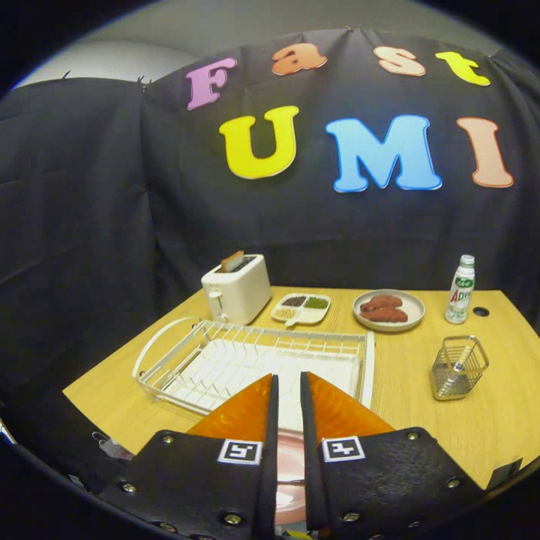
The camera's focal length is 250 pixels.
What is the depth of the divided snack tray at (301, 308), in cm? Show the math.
Physical size ≈ 16.7 cm
Edges: (271, 310), (328, 310)
Size in the image = 328 - 271 = 57 px
Depth = focal length × physical size / size in the image = 250 × 16.7 / 57 = 73.2 cm
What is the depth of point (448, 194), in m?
0.632
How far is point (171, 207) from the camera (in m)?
0.949
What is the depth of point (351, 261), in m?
0.821
